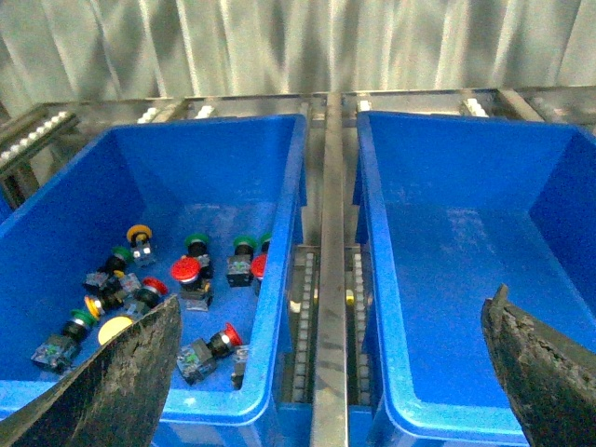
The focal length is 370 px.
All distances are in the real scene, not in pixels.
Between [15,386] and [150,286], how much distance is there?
0.254 meters

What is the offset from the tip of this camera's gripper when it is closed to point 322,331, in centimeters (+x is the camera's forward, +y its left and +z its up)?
(34.7, -2.1, -10.2)

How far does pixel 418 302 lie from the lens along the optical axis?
0.526 metres

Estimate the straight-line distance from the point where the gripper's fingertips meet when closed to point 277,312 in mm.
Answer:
214

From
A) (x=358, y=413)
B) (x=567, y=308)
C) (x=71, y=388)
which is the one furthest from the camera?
(x=567, y=308)

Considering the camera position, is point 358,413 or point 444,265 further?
point 444,265

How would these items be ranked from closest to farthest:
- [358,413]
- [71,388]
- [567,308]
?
1. [71,388]
2. [358,413]
3. [567,308]

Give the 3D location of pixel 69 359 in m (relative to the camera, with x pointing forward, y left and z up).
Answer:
(0.470, 0.293, -0.169)

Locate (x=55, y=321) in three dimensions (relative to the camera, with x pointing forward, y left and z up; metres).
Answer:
(0.491, 0.325, -0.125)

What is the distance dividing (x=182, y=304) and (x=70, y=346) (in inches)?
5.78

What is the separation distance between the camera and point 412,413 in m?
0.234

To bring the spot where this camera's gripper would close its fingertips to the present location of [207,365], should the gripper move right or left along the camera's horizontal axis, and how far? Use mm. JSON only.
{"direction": "left", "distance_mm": 116}

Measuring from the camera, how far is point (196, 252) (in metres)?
0.592

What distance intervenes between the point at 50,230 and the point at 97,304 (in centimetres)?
11.8

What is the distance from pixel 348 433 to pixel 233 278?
0.272m

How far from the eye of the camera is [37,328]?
464mm

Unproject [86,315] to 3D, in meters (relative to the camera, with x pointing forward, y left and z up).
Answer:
(0.505, 0.291, -0.120)

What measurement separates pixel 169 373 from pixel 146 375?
12 millimetres

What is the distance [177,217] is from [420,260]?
1.463ft

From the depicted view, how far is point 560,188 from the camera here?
60.5 centimetres

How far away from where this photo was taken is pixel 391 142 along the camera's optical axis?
2.138 feet

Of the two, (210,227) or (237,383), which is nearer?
(237,383)

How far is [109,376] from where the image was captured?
2.81 inches

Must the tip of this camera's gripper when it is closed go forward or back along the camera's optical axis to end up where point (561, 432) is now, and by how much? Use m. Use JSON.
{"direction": "back", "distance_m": 0.026}

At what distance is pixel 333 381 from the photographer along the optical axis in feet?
1.279

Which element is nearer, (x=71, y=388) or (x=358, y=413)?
(x=71, y=388)

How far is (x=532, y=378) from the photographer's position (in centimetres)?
8.1
